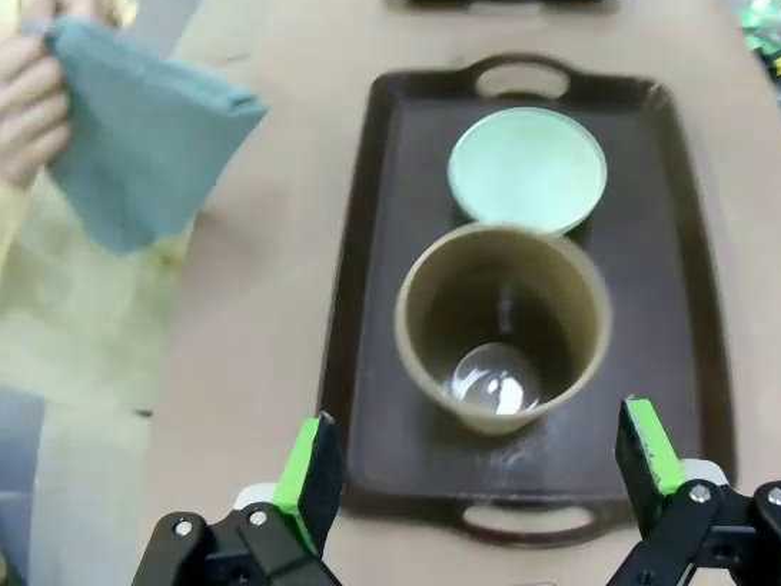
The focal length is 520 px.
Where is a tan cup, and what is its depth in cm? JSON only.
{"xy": [504, 325], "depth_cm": 34.0}
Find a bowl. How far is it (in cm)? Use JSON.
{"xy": [528, 170], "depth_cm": 39.2}
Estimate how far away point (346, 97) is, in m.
0.49
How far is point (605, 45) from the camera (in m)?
0.52
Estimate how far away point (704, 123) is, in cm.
46.8
